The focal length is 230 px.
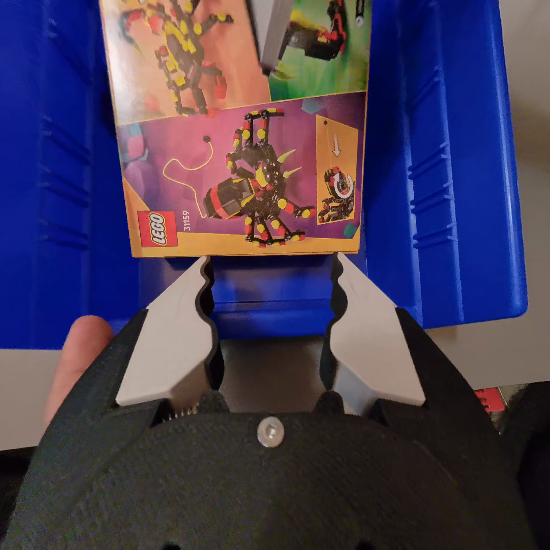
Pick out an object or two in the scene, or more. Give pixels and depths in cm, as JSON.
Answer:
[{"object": "blue bin", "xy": [446, 178], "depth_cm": 12.9}, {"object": "lego box", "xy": [238, 178], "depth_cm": 12.9}, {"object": "beige table", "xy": [484, 355], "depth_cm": 21.0}]

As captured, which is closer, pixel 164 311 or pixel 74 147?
pixel 164 311

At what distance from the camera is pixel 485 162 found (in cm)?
11.1

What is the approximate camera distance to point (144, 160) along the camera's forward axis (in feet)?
0.403

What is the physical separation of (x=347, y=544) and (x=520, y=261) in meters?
0.125

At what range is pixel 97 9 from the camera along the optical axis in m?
0.138

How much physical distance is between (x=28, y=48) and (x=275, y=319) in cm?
16.5

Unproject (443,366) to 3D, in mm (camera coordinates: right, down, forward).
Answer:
(50, 27, 68)

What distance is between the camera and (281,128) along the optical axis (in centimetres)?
12.4

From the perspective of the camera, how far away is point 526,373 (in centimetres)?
21.5

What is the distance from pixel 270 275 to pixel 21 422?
0.196 meters

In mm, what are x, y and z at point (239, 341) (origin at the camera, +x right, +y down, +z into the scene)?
(-28, 52, 181)

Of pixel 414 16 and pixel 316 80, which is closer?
pixel 316 80

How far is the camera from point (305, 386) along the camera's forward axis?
7.30 inches

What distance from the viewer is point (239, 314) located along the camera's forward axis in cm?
13.4

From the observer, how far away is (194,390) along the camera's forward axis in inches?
2.60

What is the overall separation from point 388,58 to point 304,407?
0.267 m
